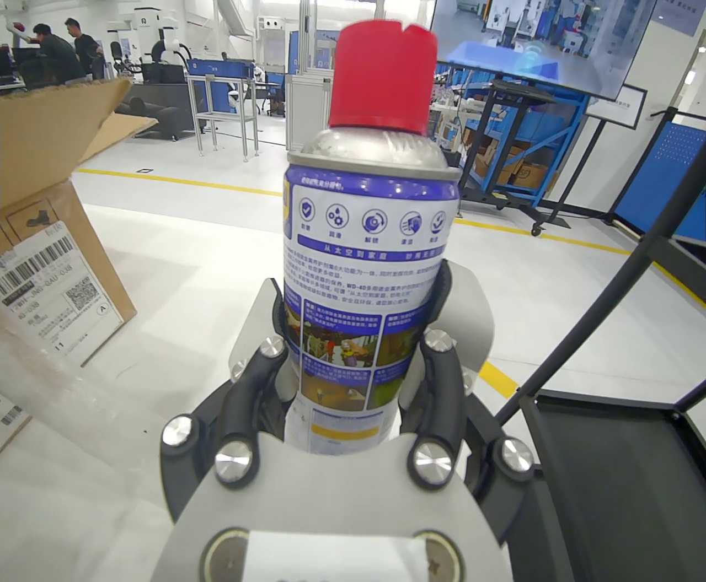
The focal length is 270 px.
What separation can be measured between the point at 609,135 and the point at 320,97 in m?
2.819

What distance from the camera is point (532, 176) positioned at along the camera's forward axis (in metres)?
2.431

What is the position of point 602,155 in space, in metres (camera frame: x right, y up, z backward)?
(2.433, 1.181, -2.261)

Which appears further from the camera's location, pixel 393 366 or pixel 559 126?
pixel 559 126

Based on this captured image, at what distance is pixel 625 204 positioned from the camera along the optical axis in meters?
2.334

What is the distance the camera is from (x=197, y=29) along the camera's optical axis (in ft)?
12.442

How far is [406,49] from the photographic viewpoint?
6.8 centimetres

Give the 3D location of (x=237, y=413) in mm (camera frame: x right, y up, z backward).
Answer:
(-27, -34, -67)

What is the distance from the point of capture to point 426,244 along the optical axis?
0.080 meters

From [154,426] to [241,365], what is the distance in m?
0.205

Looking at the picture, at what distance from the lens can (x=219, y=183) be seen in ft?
7.573

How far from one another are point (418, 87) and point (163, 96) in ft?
14.650

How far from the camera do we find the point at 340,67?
76mm

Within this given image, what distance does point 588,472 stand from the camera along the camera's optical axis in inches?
14.78

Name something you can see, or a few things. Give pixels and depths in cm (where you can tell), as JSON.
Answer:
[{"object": "shipping label", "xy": [50, 287]}, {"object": "upright spray can", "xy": [367, 275], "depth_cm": 7.9}]

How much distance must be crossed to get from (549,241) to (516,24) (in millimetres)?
1551

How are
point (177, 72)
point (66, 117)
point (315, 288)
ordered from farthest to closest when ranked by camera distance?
point (177, 72) > point (66, 117) > point (315, 288)

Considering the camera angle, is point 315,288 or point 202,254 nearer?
point 315,288
